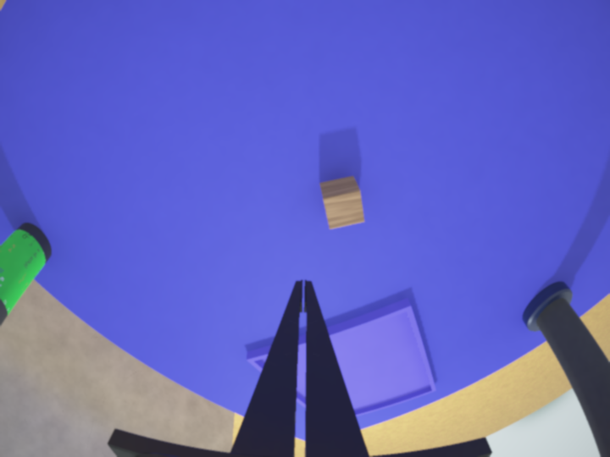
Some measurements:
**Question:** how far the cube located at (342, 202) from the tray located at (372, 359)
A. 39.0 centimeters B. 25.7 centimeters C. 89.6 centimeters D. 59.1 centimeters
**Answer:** B

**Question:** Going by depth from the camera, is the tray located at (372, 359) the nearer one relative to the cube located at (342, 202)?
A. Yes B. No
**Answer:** B

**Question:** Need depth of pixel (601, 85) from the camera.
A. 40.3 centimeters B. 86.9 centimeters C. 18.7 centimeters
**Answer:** C

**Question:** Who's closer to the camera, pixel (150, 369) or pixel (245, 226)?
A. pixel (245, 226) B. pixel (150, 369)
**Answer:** A

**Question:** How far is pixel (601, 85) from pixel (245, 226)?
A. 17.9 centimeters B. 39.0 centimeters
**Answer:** B

